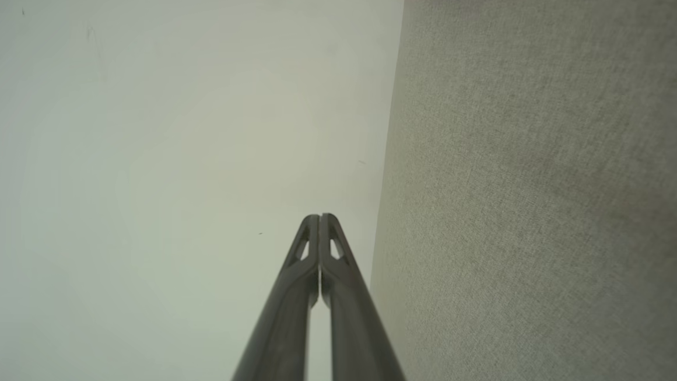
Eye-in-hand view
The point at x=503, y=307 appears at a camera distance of 181 millimetres.
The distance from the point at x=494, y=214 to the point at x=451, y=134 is 86 millimetres.
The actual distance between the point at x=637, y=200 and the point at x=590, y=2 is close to 93 millimetres.
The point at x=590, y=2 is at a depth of 135 millimetres.
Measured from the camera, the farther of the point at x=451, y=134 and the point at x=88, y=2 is the point at x=88, y=2.
